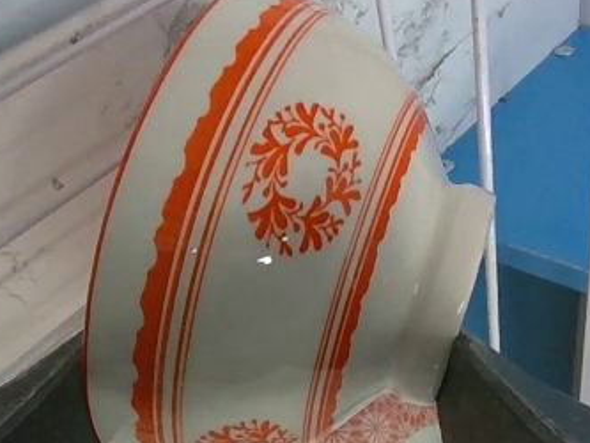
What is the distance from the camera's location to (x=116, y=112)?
7.80 inches

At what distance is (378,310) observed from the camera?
0.402 ft

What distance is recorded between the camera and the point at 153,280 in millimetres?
112

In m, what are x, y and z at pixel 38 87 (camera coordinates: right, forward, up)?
(-0.066, 0.179, 0.034)

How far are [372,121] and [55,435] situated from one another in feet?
0.244

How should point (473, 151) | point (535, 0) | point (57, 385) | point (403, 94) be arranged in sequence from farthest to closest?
point (535, 0) → point (473, 151) → point (403, 94) → point (57, 385)

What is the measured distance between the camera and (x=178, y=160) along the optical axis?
4.43 inches

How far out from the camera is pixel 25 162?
0.182 meters

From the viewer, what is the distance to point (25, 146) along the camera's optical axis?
180 millimetres

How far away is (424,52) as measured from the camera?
30.5 centimetres

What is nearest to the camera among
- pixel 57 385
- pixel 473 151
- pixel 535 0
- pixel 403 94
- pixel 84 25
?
pixel 57 385

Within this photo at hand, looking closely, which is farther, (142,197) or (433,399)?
(433,399)

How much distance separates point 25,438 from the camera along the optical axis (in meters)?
0.095

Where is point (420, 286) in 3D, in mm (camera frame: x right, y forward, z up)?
(23, 126, -12)

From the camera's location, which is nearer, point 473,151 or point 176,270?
point 176,270

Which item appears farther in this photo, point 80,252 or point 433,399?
point 80,252

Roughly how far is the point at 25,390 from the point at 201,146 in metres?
0.047

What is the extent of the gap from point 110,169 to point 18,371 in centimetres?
6.5

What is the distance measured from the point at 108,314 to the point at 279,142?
4.0cm

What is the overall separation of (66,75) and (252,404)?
4.28 inches

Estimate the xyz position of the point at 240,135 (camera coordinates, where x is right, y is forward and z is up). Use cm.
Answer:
(-0.9, 11.4, 1.4)

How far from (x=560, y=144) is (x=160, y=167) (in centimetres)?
26.4

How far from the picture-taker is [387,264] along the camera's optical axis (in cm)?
12.1
